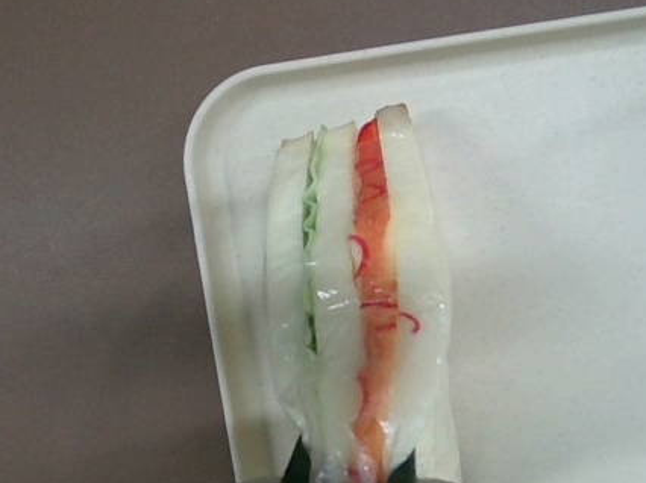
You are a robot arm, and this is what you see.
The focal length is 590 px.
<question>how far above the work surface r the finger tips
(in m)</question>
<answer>0.062</answer>
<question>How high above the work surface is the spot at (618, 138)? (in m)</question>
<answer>0.000</answer>
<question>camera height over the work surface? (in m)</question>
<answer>0.219</answer>
